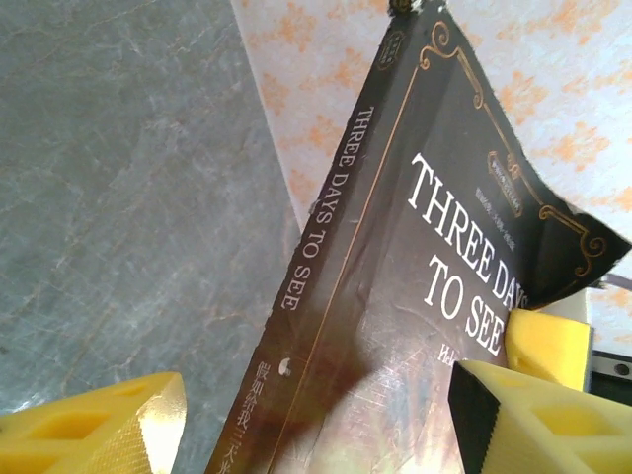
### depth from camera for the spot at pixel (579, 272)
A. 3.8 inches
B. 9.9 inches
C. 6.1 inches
C. 6.1 inches

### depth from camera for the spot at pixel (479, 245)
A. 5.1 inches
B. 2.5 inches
A. 5.1 inches

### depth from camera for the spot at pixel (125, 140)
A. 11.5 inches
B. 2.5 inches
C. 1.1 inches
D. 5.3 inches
A. 11.5 inches

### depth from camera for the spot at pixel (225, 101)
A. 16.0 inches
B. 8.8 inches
A. 16.0 inches

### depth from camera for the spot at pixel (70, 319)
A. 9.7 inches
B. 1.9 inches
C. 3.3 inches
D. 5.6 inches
A. 9.7 inches

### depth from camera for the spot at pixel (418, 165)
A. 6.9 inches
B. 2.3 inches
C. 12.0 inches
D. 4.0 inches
D. 4.0 inches

